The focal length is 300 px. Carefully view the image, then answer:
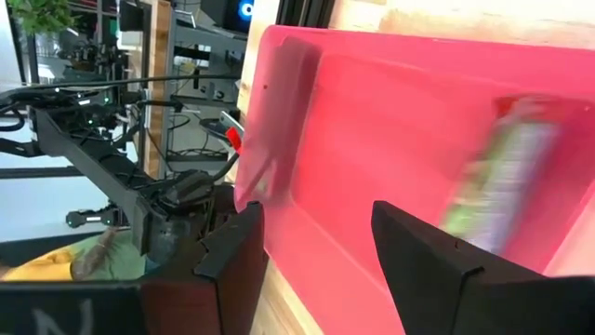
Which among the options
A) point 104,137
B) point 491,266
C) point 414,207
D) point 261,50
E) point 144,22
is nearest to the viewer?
point 491,266

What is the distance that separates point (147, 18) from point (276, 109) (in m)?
1.13

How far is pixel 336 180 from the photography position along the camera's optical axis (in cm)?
29.7

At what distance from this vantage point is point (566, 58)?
11.5cm

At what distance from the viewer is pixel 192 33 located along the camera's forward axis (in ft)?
4.03

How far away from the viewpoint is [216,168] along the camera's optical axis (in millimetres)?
1568

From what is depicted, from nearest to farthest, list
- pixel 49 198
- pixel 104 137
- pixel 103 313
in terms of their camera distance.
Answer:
pixel 103 313 → pixel 104 137 → pixel 49 198

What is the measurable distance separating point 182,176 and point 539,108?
32.6cm

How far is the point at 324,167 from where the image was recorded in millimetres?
310

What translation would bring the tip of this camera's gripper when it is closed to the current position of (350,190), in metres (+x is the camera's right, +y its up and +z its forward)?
(0.040, -0.005, 0.172)

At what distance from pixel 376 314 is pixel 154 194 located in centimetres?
24.7

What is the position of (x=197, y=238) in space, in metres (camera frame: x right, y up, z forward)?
(-0.106, -0.079, 0.326)

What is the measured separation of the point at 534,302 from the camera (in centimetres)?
4.5

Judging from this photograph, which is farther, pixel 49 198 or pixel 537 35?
pixel 49 198

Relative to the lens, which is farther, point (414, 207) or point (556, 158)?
point (414, 207)

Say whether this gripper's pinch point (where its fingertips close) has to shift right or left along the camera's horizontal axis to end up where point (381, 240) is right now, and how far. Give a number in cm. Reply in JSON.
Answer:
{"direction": "right", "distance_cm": 1.7}

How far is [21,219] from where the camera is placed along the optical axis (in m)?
2.41

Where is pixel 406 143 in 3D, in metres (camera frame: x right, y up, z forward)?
(0.084, 0.016, 0.228)

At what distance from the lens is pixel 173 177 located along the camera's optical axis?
1.180 ft

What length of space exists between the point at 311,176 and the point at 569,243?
0.22 metres

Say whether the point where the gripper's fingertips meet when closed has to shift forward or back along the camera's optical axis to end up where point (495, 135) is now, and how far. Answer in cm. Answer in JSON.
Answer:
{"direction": "forward", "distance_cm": 4.4}

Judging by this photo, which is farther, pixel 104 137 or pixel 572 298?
pixel 104 137

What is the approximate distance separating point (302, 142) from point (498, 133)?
0.21m

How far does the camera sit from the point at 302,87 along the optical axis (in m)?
0.31

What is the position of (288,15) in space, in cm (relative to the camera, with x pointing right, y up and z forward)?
(-0.7, 16.2, 32.5)

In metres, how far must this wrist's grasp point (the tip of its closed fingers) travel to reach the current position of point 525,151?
0.11

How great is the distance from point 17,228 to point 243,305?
326.6 cm
